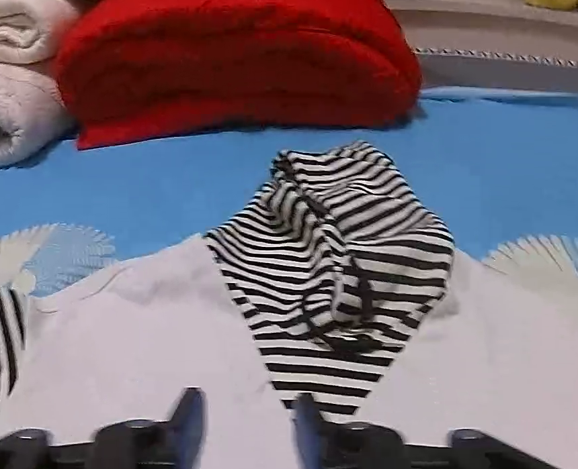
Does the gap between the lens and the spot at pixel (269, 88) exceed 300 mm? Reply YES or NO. YES.
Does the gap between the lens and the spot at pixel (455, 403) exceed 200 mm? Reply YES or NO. YES.
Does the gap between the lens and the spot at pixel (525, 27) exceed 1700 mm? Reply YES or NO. NO.
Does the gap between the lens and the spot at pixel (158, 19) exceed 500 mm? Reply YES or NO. YES.
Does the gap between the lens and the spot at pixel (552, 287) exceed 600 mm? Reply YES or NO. NO.
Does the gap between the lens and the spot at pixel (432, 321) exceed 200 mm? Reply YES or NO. YES.
